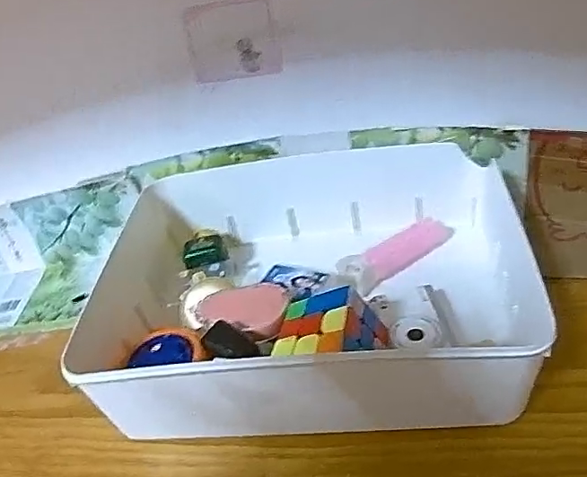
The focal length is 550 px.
**Question:** Point to a colour cube. Don't guess: give skip if it isn't shown.
**Answer:** (328,319)

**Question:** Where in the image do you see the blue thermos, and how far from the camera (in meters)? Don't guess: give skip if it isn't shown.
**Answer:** skip

